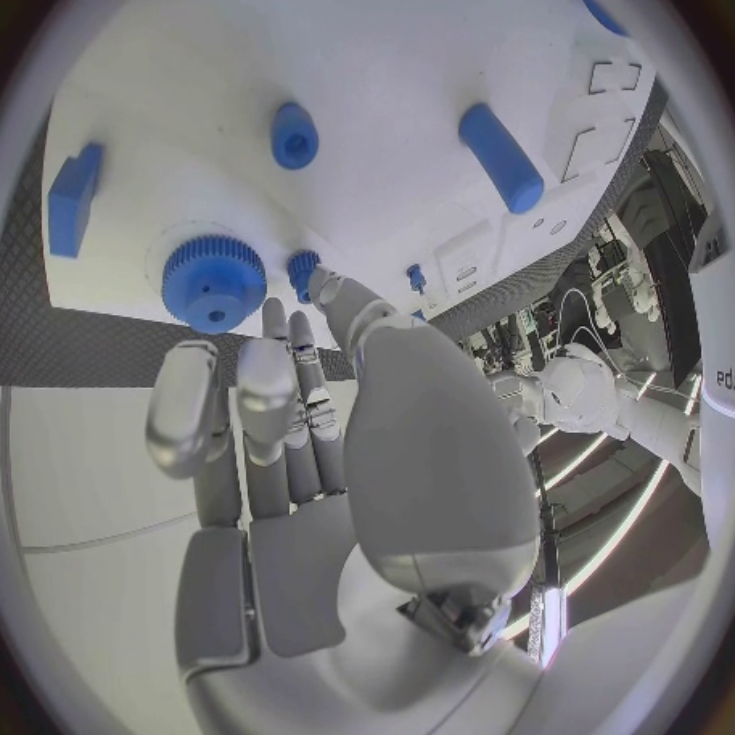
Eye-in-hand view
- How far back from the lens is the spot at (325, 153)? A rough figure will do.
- roughly 0.07 meters
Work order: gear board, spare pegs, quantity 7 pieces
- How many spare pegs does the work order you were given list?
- The work order lists 7 pieces.
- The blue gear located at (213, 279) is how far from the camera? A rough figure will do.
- roughly 0.09 meters
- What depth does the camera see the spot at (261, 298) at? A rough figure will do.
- roughly 0.12 meters
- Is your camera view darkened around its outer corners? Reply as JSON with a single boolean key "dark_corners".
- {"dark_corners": true}
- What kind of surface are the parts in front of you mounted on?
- They are on a smooth white board.
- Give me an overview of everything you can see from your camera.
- A grey and white robotic hand reaches towards a white board fitted with several blue parts, including toothed gears and round pegs. Its thumb is close to a small blue gear. Off to the right, another white robotic arm or hand, some equipment and bright strips of light are visible.
